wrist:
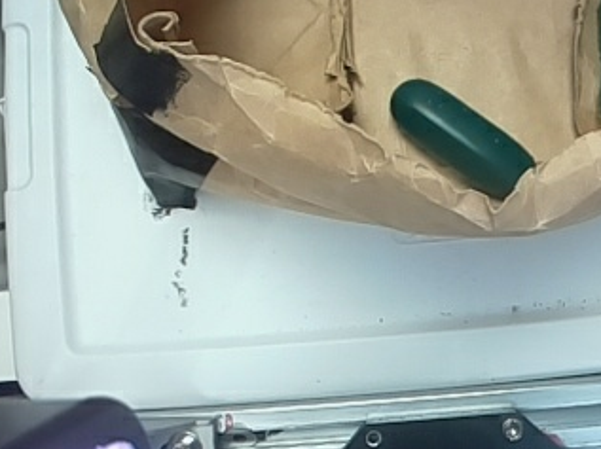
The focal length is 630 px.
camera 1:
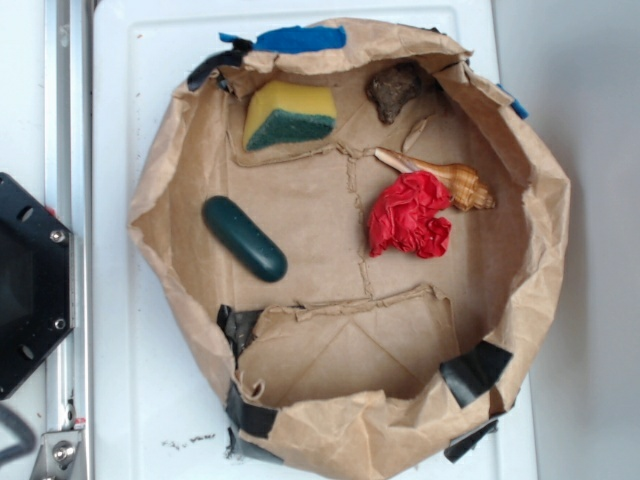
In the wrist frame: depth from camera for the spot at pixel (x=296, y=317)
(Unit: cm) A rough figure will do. It's roughly 30 cm from the lens.
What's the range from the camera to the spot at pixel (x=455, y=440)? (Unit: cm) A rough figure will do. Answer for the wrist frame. I'd say 27 cm.
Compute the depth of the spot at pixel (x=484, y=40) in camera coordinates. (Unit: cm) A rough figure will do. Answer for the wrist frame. The camera is 29 cm from the spot at pixel (x=484, y=40).
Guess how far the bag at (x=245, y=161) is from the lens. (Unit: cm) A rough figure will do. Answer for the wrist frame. It's 19 cm away.
